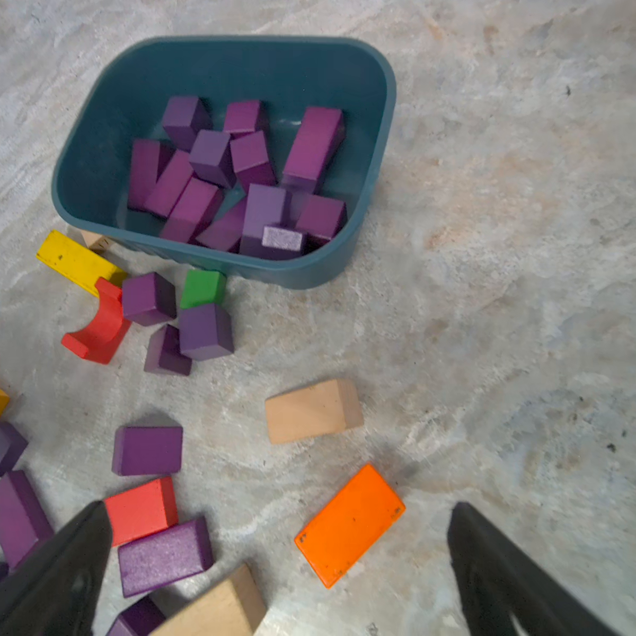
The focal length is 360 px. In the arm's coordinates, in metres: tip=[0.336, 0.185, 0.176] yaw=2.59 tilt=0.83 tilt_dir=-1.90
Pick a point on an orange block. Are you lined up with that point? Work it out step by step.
Orange block: pixel (350, 524)
Where the gripper would land if it went straight down: (343, 481)
Gap right in the picture ≈ 0.006 m
Gap up in the picture ≈ -0.020 m
Picture right, in the arm's axes = (cos(yaw), sin(yaw)) = (cos(2.59), sin(2.59)) = (-0.852, 0.524)
Picture up, in the arm's axes = (-sin(yaw), cos(yaw)) = (-0.524, -0.852)
Move = gap right × picture right + gap up × picture up = 0.006 × (-0.852, 0.524) + (-0.020) × (-0.524, -0.852) = (0.005, 0.020) m
Goal = tip + move = (0.336, 0.185) + (0.005, 0.020) = (0.341, 0.205) m
Distance to move = √(0.005² + 0.020²) = 0.021 m
Lined up (within 0.02 m)? 0.021 ≥ 0.02, so no
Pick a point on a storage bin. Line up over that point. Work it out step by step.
Storage bin: pixel (218, 52)
Where the gripper would land if it went straight down: (343, 481)
Gap right in the picture ≈ -0.076 m
Gap up in the picture ≈ 0.287 m
Picture right, in the arm's axes = (cos(yaw), sin(yaw)) = (cos(2.59), sin(2.59)) = (-0.852, 0.524)
Picture up, in the arm's axes = (-sin(yaw), cos(yaw)) = (-0.524, -0.852)
Move = gap right × picture right + gap up × picture up = -0.076 × (-0.852, 0.524) + 0.287 × (-0.524, -0.852) = (-0.086, -0.284) m
Goal = tip + move = (0.336, 0.185) + (-0.086, -0.284) = (0.250, -0.099) m
Distance to move = √((-0.086)² + (-0.284)²) = 0.297 m
Lined up already (within 0.02 m)? 0.297 ≥ 0.02, so no
